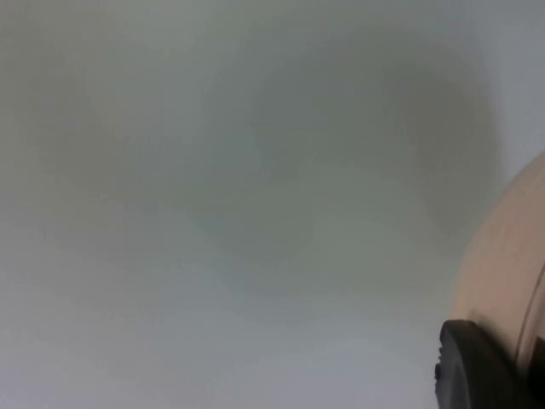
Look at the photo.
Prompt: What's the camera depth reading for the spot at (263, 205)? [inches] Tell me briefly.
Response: That's 9.2 inches.

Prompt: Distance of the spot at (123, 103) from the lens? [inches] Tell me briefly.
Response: It's roughly 8.5 inches from the lens.

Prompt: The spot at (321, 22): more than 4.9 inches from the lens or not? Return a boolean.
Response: true

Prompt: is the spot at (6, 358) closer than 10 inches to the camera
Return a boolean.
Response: true

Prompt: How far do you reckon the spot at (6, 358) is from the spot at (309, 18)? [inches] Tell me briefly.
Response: That's roughly 7.5 inches.

